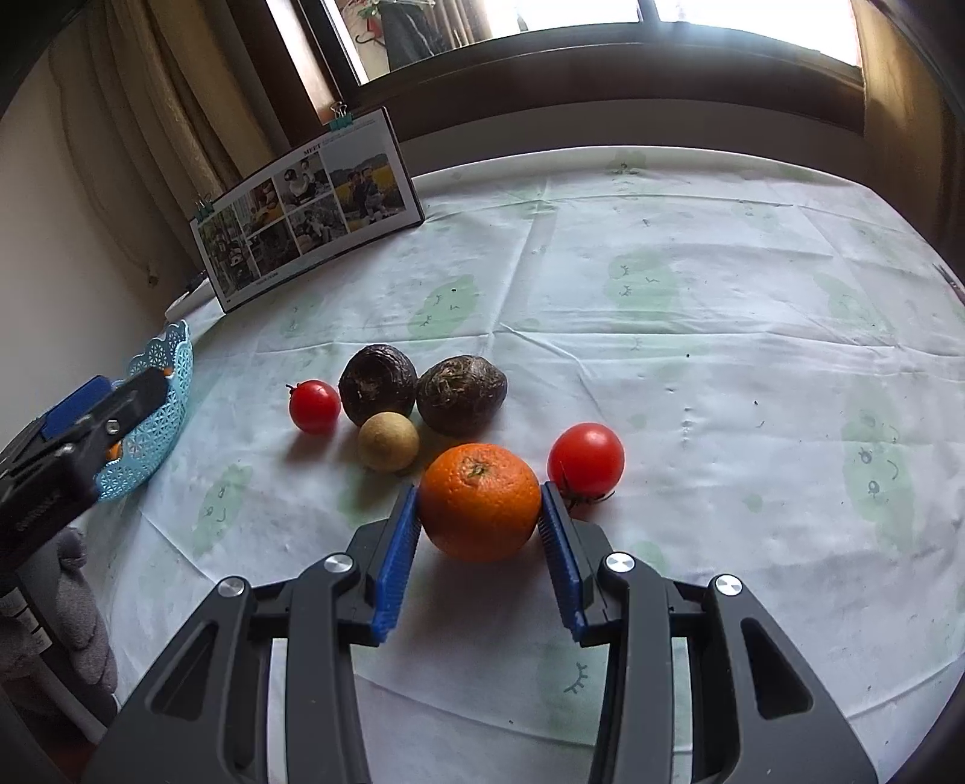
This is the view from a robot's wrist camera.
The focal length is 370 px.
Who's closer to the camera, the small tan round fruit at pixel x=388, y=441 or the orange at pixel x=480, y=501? The orange is the nearer one.
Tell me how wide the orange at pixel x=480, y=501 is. Probably around 3.7 centimeters.
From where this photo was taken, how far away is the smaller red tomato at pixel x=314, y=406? The smaller red tomato at pixel x=314, y=406 sits about 17.9 centimeters away.
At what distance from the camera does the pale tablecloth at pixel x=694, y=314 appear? Somewhere near 16.8 centimeters.
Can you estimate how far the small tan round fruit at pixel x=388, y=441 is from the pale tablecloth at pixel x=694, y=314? approx 16.4 centimeters
